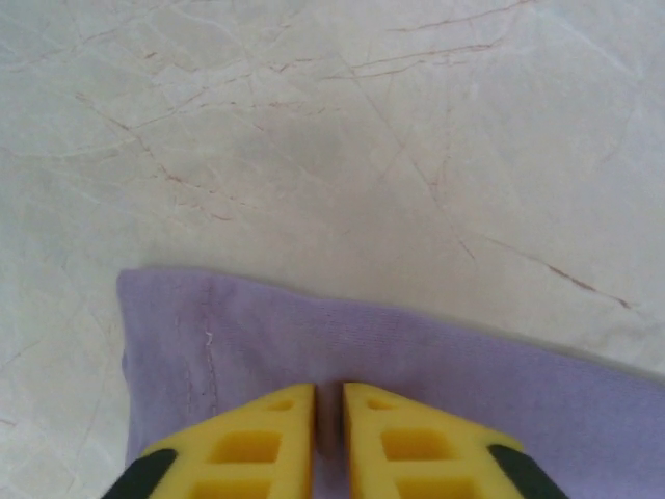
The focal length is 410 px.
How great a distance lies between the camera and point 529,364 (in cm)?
8.6

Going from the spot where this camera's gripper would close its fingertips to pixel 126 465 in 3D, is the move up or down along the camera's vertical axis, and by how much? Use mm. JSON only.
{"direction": "down", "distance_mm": 20}

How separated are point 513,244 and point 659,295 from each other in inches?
1.17

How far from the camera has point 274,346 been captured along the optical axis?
0.10 metres

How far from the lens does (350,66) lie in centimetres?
8.8

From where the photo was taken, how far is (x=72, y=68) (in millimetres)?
99

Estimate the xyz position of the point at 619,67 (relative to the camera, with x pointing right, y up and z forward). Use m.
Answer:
(0.058, 0.036, 0.080)

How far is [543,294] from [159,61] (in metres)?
0.10

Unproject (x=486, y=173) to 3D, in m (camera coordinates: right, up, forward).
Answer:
(0.033, 0.016, 0.085)

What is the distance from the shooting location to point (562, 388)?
0.280 ft

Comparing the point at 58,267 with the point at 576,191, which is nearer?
the point at 576,191

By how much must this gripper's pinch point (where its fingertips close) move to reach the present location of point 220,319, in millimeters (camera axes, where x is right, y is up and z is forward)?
(-26, 19, 4)

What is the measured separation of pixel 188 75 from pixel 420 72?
53mm

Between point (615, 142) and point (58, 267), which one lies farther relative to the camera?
point (58, 267)

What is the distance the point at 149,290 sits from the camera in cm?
9.9

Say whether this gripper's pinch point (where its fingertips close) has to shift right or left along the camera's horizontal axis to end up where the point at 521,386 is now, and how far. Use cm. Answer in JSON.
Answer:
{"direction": "right", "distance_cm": 4.1}

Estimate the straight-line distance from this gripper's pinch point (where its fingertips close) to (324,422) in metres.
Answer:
0.005

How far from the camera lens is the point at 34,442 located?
10.8 cm

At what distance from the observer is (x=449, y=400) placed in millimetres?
91

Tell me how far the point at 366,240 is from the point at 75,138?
0.250 feet

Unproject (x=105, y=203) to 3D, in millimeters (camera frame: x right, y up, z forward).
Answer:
(-55, 12, 100)

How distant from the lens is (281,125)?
0.300 ft

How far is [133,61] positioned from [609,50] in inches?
4.07
